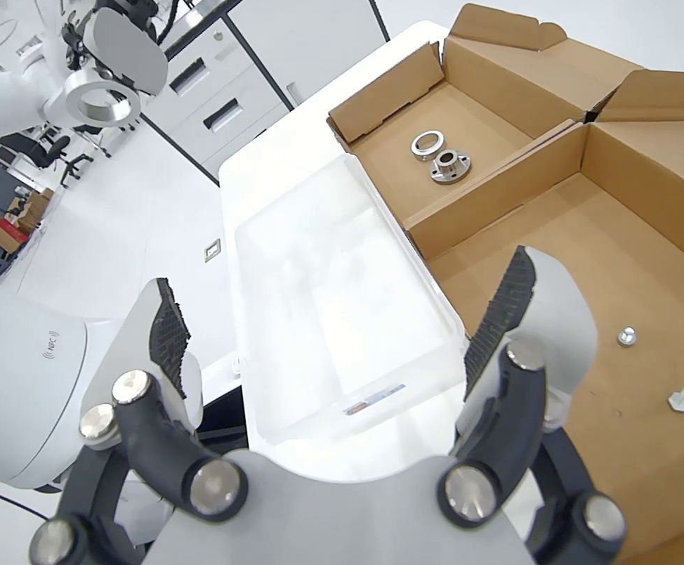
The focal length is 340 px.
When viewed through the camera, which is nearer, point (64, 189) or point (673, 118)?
point (673, 118)

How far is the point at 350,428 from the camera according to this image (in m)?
0.353

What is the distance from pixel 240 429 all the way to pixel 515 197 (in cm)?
83.2

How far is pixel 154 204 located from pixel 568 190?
3.019 m

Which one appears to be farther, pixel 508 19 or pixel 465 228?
pixel 508 19

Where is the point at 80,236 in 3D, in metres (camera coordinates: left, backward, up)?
(2.516, -3.177, 0.435)

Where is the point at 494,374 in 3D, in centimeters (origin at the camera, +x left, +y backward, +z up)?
(-3.3, -7.6, -2.1)

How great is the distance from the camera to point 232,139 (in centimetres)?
107.2

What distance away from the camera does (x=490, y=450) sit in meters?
0.063

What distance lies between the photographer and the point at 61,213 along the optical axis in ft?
12.676

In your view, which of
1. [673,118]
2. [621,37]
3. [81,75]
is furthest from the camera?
[621,37]

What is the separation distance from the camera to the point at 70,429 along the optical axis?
400 mm

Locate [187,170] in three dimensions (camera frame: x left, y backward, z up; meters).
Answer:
(1.304, -2.738, 0.921)

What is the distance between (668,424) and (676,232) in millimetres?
164

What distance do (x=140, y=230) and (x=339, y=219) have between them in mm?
2625

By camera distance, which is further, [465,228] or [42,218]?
[42,218]

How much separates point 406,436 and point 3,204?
499.7 centimetres

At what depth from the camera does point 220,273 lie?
6.009 ft

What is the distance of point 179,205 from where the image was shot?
2.469 m

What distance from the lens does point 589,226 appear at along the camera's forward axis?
0.331m

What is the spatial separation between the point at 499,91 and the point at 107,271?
9.452 feet

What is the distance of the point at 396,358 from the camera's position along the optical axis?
14.64 inches

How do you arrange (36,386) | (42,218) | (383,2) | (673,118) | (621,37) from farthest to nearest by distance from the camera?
(42,218)
(383,2)
(621,37)
(36,386)
(673,118)
